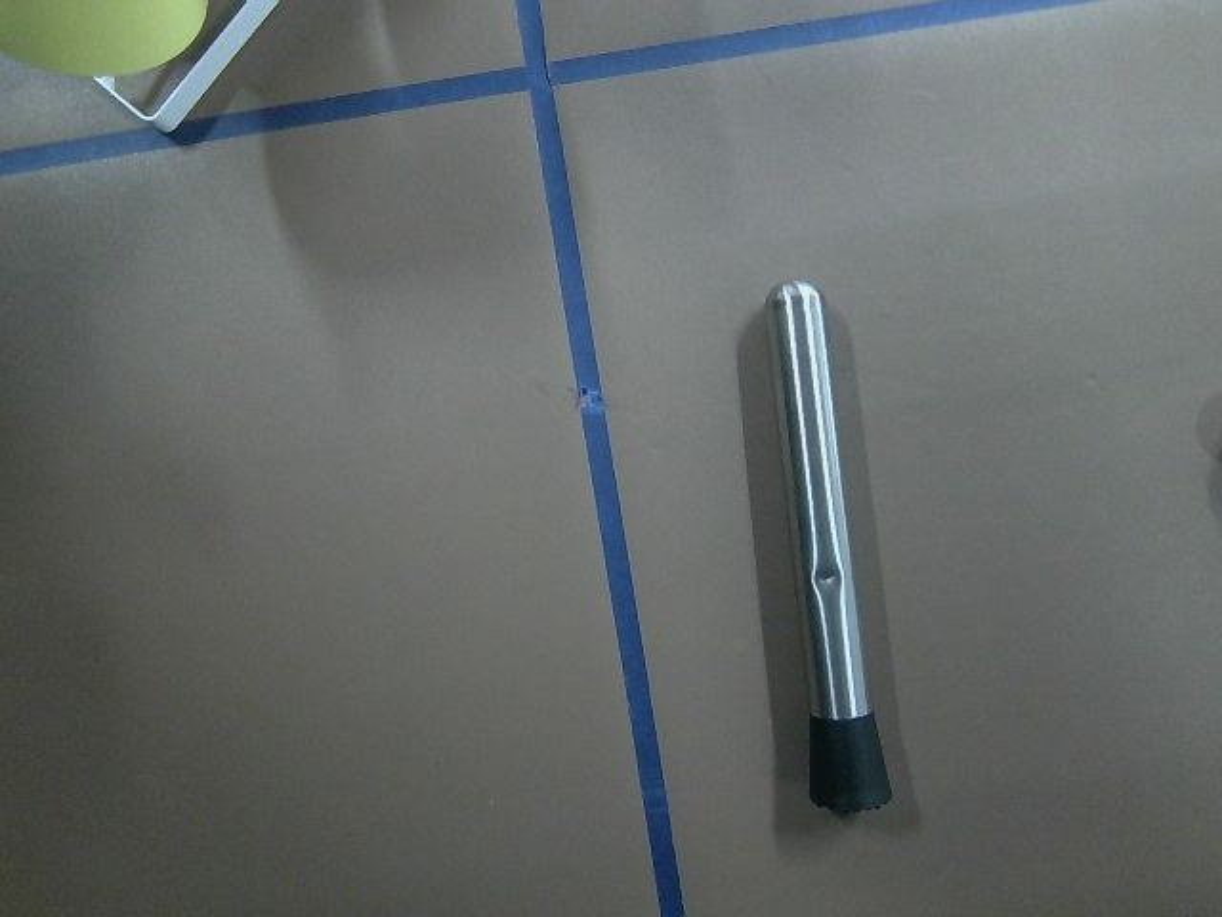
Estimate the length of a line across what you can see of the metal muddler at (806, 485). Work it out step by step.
Real size ≈ 20.6 cm
Edge pixels: (779, 287), (853, 811)
Apparent size = √((853 - 779)² + (811 - 287)²) = 529 px
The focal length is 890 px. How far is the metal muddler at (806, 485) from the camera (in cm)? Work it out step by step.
Depth = focal length · real size / apparent size = 890 · 20.6 / 529 = 34.7 cm
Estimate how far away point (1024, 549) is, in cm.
36.8
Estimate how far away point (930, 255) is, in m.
0.366
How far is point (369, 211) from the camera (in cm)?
36.4
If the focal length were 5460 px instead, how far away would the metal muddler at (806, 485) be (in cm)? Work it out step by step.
Depth = focal length · real size / apparent size = 5460 · 20.6 / 529 = 212.6 cm
